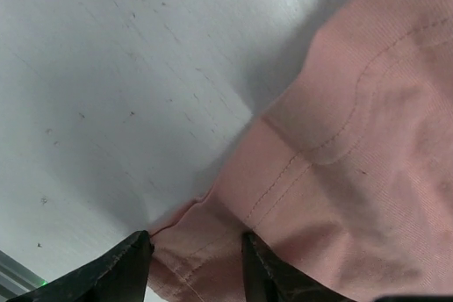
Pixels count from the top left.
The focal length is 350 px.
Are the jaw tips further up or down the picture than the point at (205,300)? Up
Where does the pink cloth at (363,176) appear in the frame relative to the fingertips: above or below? Above
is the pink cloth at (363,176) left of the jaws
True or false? False
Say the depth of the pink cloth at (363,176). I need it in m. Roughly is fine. 0.12 m
